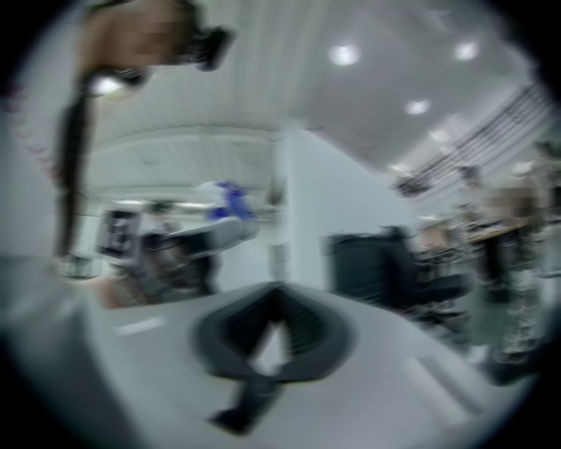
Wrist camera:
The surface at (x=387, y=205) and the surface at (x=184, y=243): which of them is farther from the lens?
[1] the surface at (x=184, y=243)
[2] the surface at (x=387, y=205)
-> 2
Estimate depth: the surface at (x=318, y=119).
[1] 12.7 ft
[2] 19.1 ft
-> 1
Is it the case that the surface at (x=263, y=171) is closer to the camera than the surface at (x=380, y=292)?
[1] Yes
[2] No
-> 2
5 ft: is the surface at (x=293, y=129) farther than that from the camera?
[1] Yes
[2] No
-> 2
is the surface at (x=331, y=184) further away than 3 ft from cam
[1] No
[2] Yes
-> 2
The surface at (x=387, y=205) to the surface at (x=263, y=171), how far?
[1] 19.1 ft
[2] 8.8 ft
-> 2
